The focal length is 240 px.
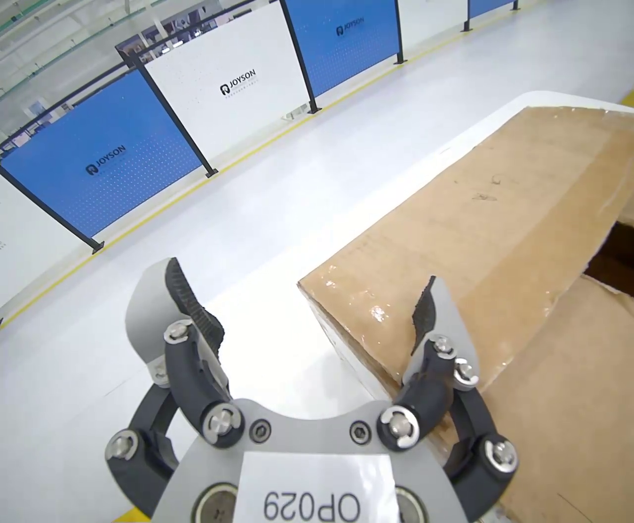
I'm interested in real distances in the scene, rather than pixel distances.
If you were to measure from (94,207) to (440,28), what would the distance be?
187.36 inches

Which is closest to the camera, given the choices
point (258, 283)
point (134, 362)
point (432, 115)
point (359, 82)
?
point (258, 283)

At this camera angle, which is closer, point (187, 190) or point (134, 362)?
point (134, 362)

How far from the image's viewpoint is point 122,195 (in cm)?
226.8

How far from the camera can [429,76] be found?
245.1 cm

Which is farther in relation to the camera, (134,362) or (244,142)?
(244,142)

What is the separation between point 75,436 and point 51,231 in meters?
2.005

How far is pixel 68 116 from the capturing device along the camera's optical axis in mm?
1768

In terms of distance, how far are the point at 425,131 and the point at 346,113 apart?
0.964 m

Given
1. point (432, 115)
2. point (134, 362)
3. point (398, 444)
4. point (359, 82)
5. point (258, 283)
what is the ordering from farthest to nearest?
1. point (359, 82)
2. point (432, 115)
3. point (134, 362)
4. point (258, 283)
5. point (398, 444)

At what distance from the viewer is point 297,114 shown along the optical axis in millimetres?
2725

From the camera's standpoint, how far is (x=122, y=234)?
2.355m

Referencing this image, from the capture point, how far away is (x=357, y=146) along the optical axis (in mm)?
1977

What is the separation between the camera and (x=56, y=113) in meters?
1.768

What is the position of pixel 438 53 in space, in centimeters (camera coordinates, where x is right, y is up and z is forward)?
(166.6, 274.4, 284.2)

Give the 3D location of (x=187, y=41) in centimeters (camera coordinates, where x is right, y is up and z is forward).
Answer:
(-104.9, 196.6, 192.3)

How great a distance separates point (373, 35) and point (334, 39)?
0.552 m

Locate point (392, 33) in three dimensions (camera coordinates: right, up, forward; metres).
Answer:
(1.009, 2.810, 2.670)

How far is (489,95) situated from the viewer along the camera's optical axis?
1888 mm

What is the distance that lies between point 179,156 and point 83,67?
23.196 ft

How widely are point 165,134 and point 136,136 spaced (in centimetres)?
24.0

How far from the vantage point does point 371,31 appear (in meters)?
2.559
